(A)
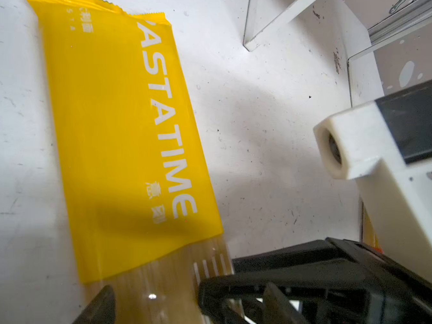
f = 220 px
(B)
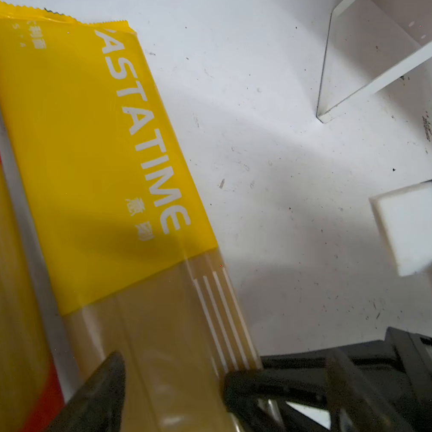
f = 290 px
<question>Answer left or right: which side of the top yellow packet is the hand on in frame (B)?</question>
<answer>right</answer>
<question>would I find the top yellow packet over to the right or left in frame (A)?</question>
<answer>left</answer>
